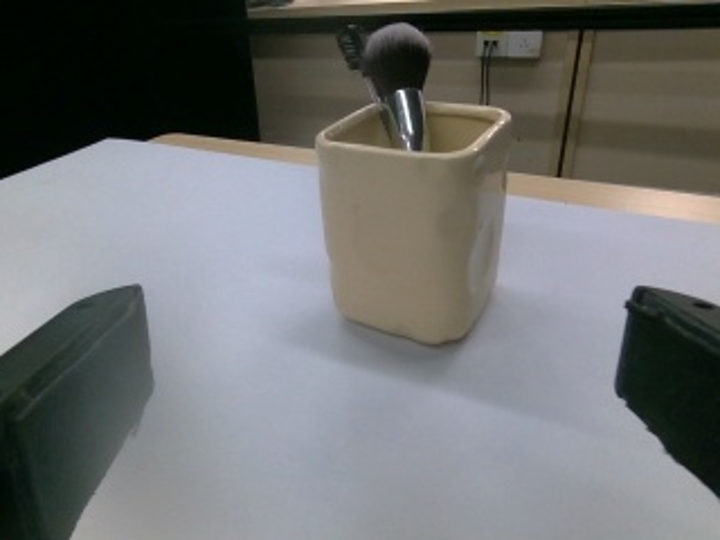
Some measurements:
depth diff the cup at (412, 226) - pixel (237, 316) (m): -0.08
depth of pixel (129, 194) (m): 0.48
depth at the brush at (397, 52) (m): 0.26
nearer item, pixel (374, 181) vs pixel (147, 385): pixel (147, 385)
